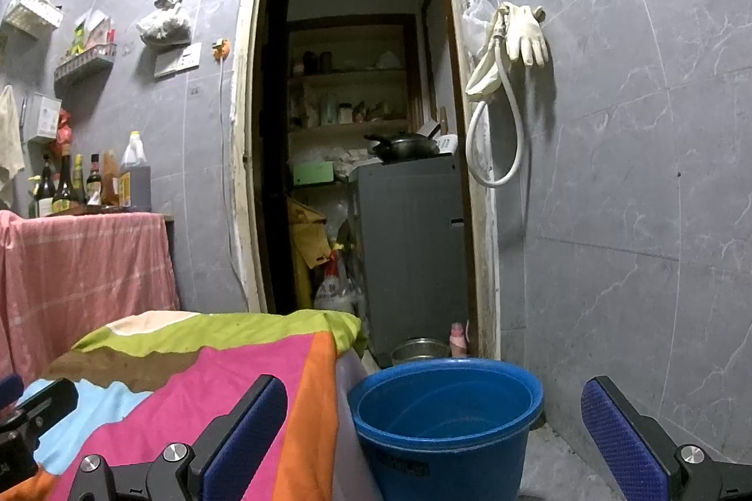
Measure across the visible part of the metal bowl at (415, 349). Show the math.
Real span ~ 22.1 cm
Edges: (391, 354), (448, 345)
Apparent span = sqrt((448 - 391)**2 + (354 - 345)**2) = 58 px
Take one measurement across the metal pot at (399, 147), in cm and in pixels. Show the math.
Real span ~ 30.5 cm
Edges: (371, 148), (437, 145)
Apparent span = sqrt((437 - 371)**2 + (148 - 145)**2) = 66 px
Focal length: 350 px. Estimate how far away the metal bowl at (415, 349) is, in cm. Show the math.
Depth = focal length * real span / apparent span = 350 * 22.1 / 58 = 133.4 cm
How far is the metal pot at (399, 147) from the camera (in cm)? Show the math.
Depth = focal length * real span / apparent span = 350 * 30.5 / 66 = 161.7 cm
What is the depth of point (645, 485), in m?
0.064
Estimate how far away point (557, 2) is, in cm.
63.6
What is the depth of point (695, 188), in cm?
42.4
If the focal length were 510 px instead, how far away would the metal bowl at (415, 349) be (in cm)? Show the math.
Depth = focal length * real span / apparent span = 510 * 22.1 / 58 = 194.3 cm
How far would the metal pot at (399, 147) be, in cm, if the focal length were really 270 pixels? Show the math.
Depth = focal length * real span / apparent span = 270 * 30.5 / 66 = 124.8 cm
